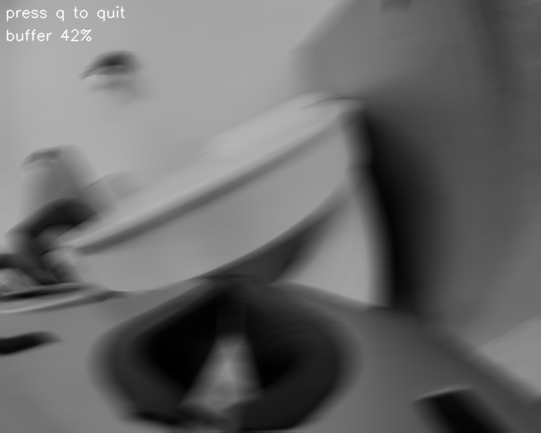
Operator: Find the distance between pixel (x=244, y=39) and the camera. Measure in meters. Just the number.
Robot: 0.608
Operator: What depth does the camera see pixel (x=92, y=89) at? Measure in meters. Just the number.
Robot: 0.701
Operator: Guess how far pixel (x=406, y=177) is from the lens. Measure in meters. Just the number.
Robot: 0.246
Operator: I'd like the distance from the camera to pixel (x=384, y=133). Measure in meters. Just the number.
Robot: 0.252
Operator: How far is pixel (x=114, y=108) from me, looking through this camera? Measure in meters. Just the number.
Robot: 0.780
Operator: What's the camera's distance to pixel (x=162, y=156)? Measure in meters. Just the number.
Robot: 0.957
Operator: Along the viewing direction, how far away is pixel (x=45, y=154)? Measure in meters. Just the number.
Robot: 0.938
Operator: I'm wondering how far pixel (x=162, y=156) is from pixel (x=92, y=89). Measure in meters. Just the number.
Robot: 0.576
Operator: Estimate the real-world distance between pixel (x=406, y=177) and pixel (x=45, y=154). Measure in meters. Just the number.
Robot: 2.050
